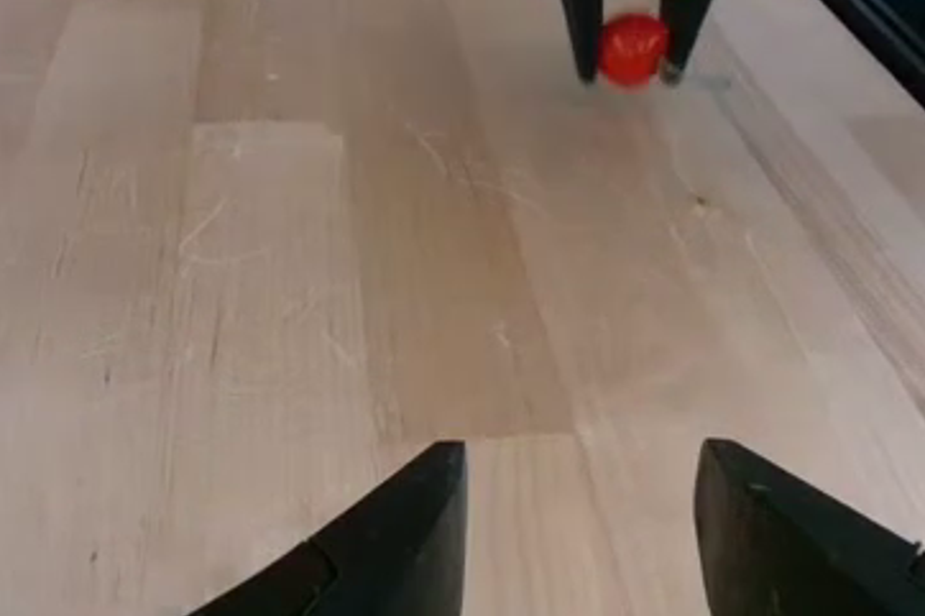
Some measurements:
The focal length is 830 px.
1. How far forward must the end effector still travel before its fingertips draw even with the red toy fruit at x=634, y=34?
A: 2cm
B: 9cm
C: 19cm
D: 4cm
C
2. wrist camera vertical offset from the tool axis to the red toy fruit at x=634, y=34
A: up 6cm
B: down 6cm
A
3. Left or right of the claw is the red toy fruit at x=634, y=34?
A: left
B: right
B
